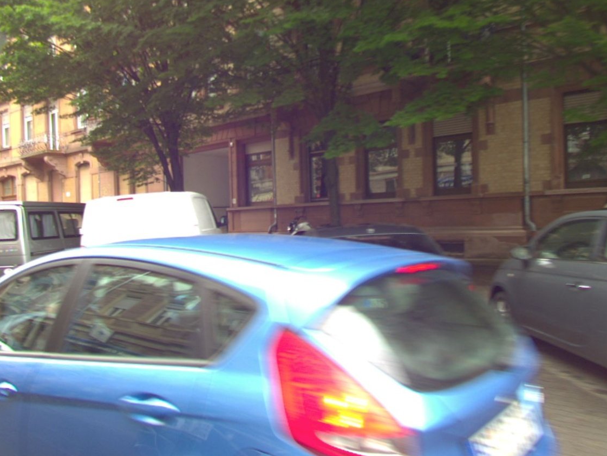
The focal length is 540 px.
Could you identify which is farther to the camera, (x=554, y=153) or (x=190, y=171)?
(x=190, y=171)

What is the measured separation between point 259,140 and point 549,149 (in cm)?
871

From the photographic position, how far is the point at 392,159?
1782cm

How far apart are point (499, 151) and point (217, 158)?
477 inches

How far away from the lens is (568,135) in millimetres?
12724

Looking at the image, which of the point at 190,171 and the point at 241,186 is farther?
the point at 190,171

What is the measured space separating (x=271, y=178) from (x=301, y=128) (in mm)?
1994

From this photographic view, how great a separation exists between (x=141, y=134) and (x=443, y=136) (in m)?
7.69

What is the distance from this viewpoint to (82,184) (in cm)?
2455

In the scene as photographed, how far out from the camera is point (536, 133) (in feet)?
42.0

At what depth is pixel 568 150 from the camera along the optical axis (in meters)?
12.7

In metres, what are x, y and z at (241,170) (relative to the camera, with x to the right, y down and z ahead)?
(-2.16, -1.91, 18.36)

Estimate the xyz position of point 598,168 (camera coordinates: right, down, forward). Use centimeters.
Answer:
(901, -178, 1766)

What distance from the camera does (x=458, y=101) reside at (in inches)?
327

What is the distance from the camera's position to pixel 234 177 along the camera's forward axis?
60.4 feet

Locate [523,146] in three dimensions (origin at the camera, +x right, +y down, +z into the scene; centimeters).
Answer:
(497, -181, 1288)

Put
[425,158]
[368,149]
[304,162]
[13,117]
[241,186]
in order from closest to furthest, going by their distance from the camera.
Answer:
[368,149] < [425,158] < [304,162] < [241,186] < [13,117]

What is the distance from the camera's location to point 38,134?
2660 cm

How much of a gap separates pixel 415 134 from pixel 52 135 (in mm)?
20057

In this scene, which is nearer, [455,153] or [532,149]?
[532,149]

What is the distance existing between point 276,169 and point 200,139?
264 cm

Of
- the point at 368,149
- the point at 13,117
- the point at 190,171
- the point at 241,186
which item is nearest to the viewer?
the point at 368,149

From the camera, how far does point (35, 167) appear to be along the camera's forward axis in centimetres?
2619
